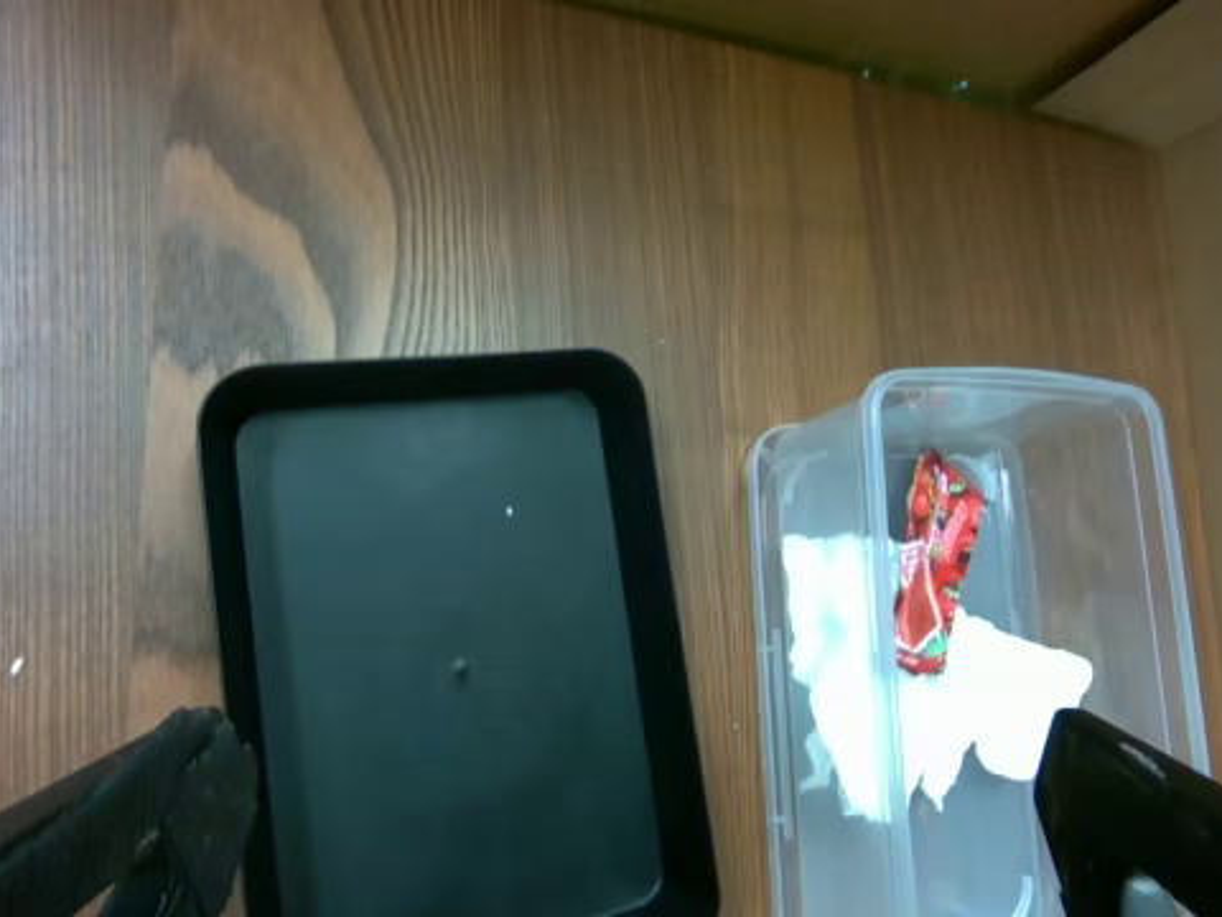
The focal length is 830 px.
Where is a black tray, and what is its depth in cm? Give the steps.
Position in the image: (449, 612)
Edge pixels: (224, 667), (675, 620)
Size in pixels = √((675 - 224)² + (667 - 620)²) = 453 px
Real size ≈ 19.8 cm
Distance = focal length × real size / size in pixels = 830 × 19.8 / 453 = 36.3 cm
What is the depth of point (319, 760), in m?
0.345
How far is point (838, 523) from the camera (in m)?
0.398
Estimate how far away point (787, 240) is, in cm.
47.7
